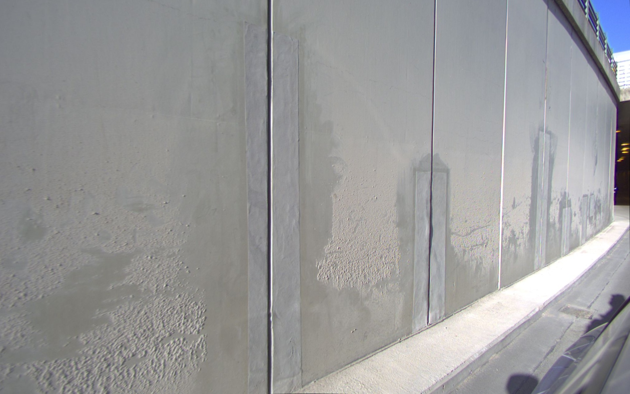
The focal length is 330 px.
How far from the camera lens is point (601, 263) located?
688 centimetres

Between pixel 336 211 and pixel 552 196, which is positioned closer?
pixel 336 211

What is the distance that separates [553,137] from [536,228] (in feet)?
6.04

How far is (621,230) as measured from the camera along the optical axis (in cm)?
1097

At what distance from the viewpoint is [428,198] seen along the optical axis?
3.32 metres

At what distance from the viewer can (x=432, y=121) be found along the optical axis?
331 centimetres

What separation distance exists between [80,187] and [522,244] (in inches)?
231

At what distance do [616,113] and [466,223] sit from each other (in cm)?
1367

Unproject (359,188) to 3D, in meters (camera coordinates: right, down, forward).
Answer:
(0.39, -0.04, 2.64)

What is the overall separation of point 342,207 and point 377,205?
421 mm

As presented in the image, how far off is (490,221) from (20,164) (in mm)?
4783

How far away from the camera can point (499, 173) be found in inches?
180

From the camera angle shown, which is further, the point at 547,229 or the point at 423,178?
the point at 547,229

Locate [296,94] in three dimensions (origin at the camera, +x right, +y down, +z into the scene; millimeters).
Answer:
(-95, -621, 2126)

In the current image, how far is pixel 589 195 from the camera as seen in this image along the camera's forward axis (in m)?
9.01

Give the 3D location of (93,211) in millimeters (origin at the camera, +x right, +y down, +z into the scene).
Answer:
(-979, 78, 1468)

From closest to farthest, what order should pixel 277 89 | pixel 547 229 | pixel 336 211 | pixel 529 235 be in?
pixel 277 89
pixel 336 211
pixel 529 235
pixel 547 229

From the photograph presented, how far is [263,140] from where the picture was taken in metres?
1.98

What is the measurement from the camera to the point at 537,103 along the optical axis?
5510 millimetres

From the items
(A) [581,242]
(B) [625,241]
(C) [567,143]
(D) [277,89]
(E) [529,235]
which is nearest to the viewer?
(D) [277,89]

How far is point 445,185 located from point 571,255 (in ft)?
18.4

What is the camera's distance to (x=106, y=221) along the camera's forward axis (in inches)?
58.6

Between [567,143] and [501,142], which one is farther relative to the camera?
[567,143]
